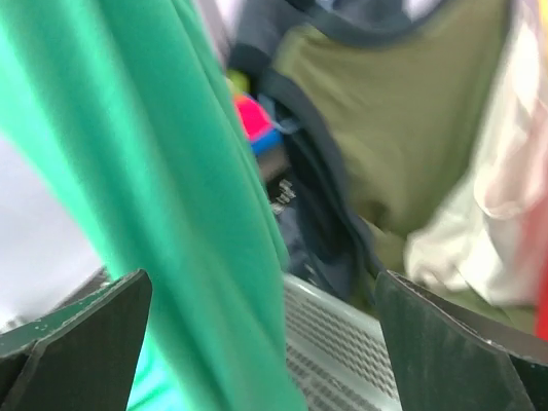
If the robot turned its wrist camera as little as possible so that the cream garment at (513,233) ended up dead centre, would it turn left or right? right
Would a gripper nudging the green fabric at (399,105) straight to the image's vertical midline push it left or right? left
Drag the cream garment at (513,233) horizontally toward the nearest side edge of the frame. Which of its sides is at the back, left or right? left
